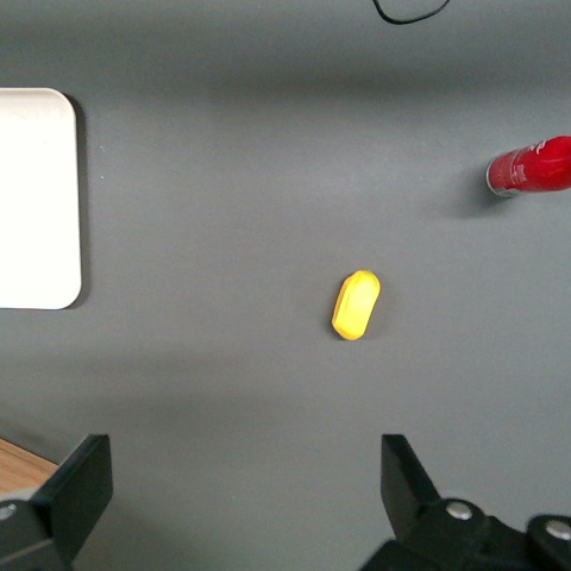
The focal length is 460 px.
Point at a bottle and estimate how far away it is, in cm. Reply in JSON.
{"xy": [556, 163], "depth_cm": 40.8}
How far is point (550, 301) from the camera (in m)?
0.559
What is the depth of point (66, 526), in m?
0.113
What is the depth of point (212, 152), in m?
0.546
